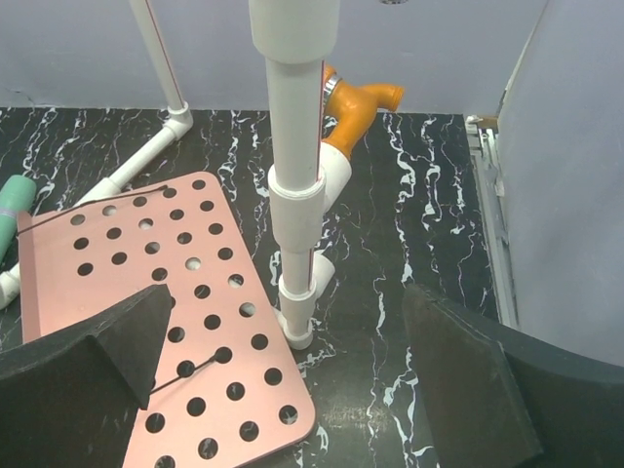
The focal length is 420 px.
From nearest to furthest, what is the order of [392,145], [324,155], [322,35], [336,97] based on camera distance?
[322,35] → [324,155] → [336,97] → [392,145]

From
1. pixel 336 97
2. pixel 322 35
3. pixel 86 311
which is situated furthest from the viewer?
pixel 86 311

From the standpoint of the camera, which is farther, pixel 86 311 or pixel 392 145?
pixel 392 145

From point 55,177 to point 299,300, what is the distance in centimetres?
52.1

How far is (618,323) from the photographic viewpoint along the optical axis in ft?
1.211

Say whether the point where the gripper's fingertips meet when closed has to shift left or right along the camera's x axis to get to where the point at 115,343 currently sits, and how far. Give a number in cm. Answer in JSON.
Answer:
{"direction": "left", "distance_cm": 3.9}

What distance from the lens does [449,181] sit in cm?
65.0

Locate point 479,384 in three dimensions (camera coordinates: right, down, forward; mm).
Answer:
(36, 32, 92)

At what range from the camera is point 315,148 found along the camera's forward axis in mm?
216

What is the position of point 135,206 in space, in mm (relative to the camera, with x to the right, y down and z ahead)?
(-250, -39, 583)

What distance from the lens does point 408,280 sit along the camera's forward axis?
566mm

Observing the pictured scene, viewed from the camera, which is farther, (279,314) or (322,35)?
(279,314)

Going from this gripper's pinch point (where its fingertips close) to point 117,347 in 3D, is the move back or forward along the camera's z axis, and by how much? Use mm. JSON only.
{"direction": "back", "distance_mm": 47}

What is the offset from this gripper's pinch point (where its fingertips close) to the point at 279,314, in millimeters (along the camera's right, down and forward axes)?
(-31, 77, 360)

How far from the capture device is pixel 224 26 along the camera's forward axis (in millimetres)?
611

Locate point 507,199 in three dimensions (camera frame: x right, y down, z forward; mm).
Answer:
(288, -51, 638)

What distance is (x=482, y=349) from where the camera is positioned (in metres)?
0.090

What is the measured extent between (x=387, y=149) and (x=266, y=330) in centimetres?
35.9

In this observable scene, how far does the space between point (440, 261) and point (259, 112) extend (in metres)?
0.392

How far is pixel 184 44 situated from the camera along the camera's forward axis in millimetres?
637

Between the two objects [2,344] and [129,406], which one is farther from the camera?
[2,344]

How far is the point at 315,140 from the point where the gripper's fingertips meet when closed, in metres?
0.091

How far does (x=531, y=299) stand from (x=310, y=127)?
44.8cm

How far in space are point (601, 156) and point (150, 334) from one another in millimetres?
443

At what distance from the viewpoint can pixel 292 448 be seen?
1.517 ft

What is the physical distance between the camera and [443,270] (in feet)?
1.884

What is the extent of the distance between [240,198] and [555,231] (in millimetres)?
414
